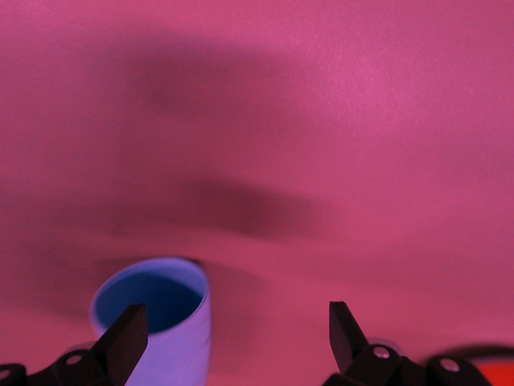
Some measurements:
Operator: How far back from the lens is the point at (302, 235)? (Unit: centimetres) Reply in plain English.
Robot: Roughly 23.1 cm.
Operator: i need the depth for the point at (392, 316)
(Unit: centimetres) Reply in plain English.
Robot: Close to 25.2 cm.
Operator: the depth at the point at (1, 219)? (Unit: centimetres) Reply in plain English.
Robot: It's about 24.2 cm away.
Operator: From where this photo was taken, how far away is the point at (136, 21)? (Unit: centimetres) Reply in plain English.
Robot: 18.6 cm.
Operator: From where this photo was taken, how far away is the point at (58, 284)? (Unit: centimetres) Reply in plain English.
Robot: Maybe 26.2 cm.
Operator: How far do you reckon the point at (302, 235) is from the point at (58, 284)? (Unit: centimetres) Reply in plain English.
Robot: Around 21.1 cm.
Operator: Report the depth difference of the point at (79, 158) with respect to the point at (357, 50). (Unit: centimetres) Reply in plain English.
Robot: About 3.5 cm further away.
